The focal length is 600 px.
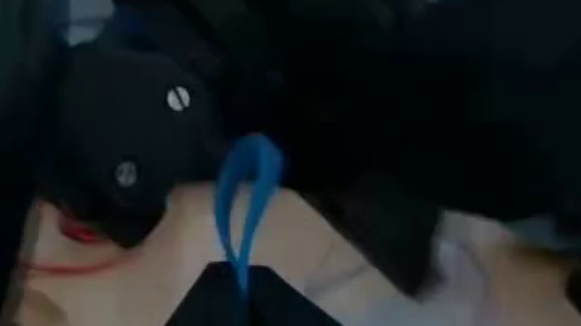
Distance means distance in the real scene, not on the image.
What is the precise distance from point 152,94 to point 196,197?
0.381 m

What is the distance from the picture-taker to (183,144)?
13.4 centimetres

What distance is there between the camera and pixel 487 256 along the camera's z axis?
47.0 centimetres

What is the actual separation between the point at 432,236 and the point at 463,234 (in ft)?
1.005

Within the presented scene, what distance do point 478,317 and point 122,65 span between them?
1.178ft

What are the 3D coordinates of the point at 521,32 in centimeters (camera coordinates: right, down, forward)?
(3.3, -1.9, 9.7)

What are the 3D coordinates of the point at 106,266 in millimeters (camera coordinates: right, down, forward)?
(-140, 78, 438)

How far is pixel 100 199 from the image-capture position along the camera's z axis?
126 mm

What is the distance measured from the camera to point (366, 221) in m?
0.184

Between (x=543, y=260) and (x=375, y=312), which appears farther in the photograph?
(x=543, y=260)

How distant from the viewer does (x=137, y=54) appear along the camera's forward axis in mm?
129

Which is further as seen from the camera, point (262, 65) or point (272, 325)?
point (262, 65)

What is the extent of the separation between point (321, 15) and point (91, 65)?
0.190ft

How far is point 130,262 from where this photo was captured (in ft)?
1.448

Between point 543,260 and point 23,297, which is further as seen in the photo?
point 543,260

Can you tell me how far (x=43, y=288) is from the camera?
0.414m

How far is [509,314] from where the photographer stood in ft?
1.405
